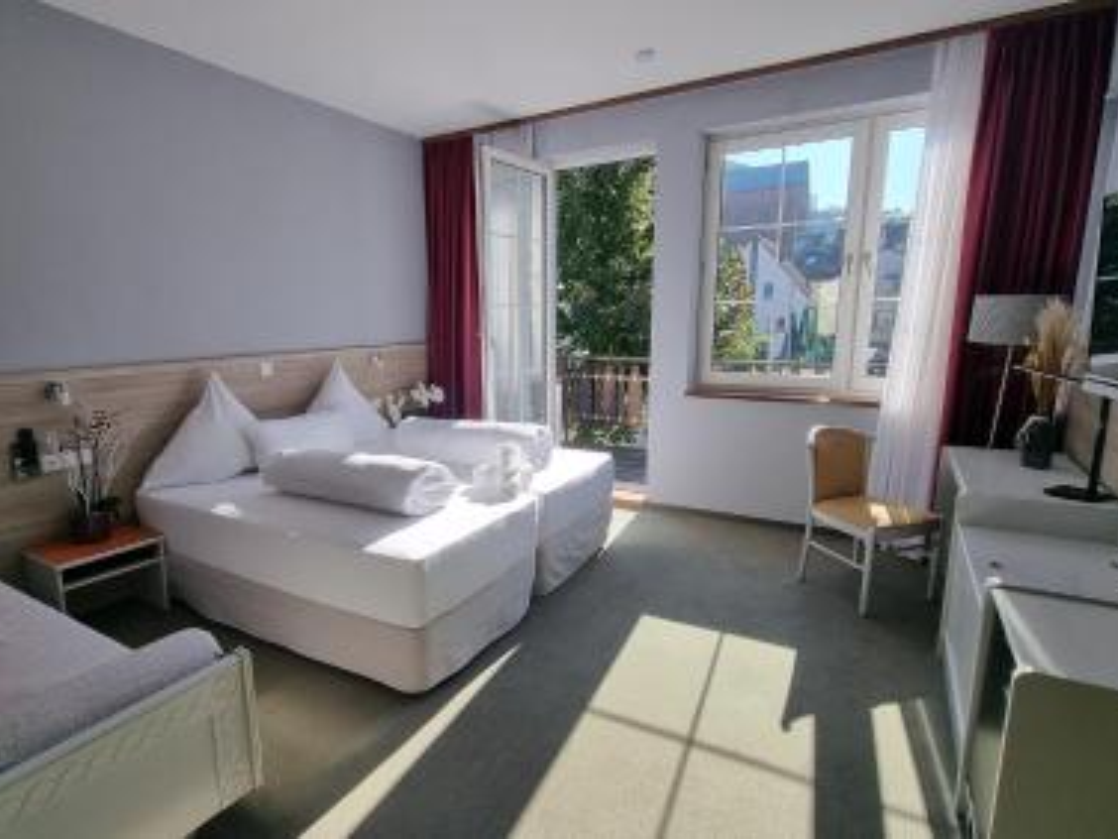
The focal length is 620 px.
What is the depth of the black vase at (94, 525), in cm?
274.6
